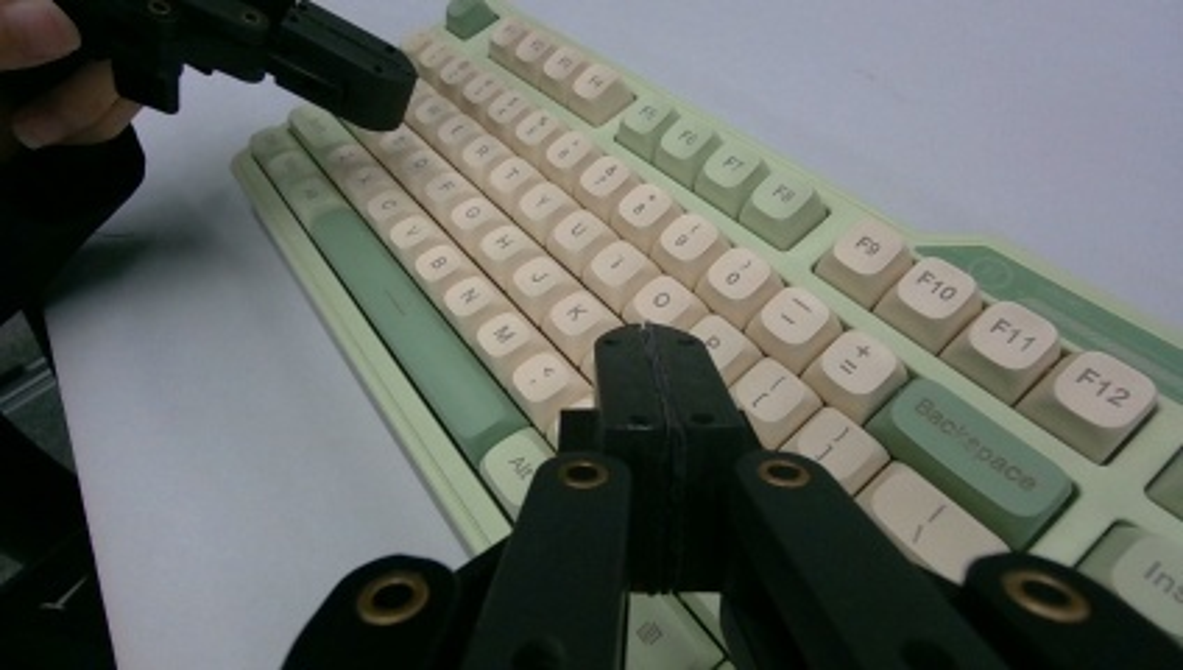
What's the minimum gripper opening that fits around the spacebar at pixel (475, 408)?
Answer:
I'd say 1.8cm.
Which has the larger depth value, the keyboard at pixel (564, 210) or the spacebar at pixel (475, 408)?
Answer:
The keyboard is deeper.
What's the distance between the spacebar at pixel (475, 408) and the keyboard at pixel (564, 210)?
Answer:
Close to 7.0cm.
